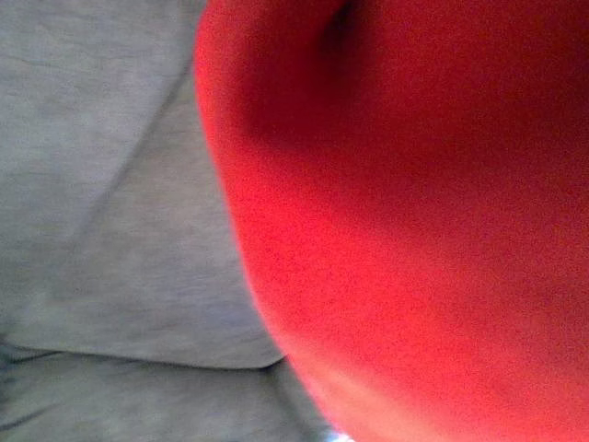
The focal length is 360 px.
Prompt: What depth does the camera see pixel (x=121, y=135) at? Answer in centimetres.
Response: 31 cm

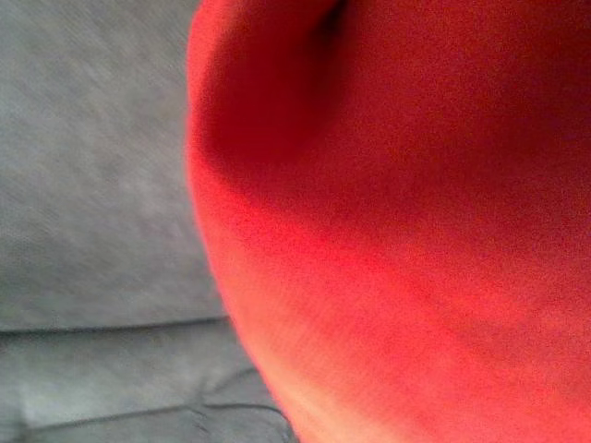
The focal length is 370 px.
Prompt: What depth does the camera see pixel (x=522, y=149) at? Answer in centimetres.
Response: 7 cm

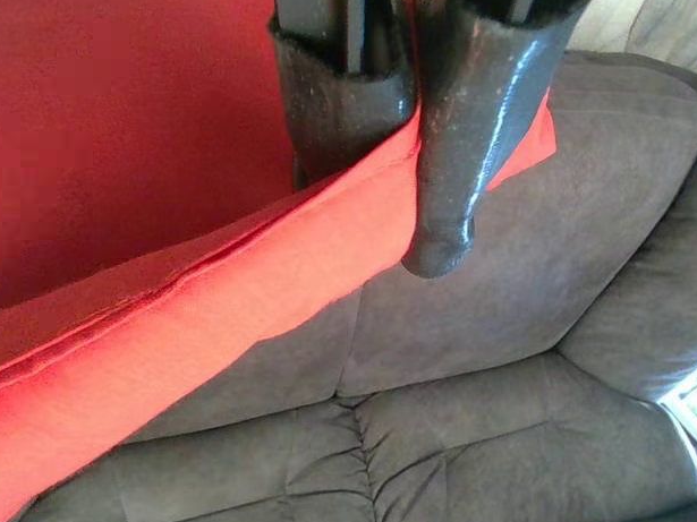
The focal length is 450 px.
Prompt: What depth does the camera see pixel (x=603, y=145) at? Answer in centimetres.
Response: 56 cm

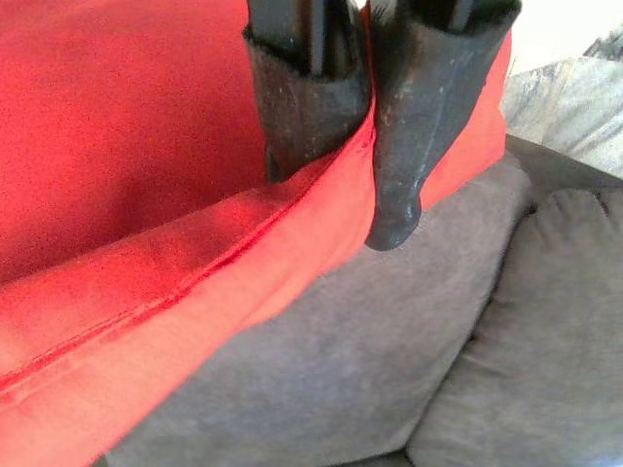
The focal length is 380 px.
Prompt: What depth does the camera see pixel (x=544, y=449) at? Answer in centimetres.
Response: 48 cm

